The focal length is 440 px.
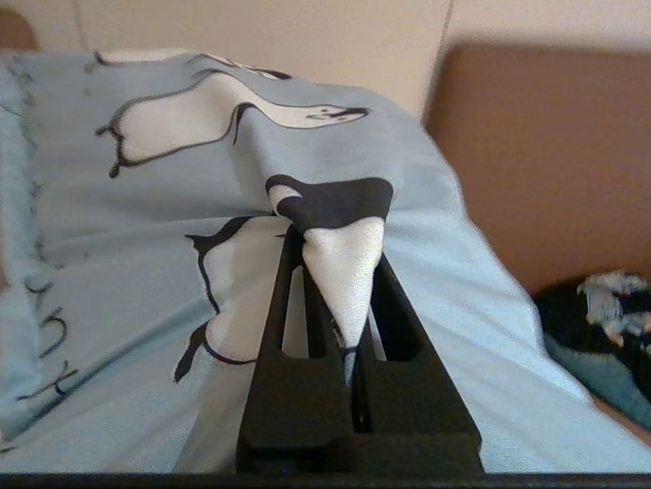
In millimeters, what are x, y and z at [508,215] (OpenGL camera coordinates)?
(318, 51, -779)

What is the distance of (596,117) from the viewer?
68.3 centimetres

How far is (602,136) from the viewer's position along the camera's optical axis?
0.70 m

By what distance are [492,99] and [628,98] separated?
0.687 feet

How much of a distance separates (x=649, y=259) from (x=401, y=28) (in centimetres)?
67.7

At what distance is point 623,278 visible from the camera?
891mm

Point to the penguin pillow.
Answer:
(148, 224)

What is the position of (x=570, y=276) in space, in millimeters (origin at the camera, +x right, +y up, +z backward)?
(484, -63, -887)

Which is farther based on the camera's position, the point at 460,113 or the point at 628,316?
the point at 628,316

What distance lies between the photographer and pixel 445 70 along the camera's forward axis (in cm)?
63.5

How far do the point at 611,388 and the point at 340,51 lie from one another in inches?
29.60

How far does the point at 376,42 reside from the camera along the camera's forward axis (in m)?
0.61

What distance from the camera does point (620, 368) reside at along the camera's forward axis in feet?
2.69

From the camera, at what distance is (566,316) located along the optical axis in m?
0.87

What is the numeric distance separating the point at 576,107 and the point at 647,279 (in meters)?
0.46

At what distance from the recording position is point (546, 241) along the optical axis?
2.708 feet

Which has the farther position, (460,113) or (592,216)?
(592,216)

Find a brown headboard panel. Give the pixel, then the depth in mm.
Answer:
(576,156), 721 mm
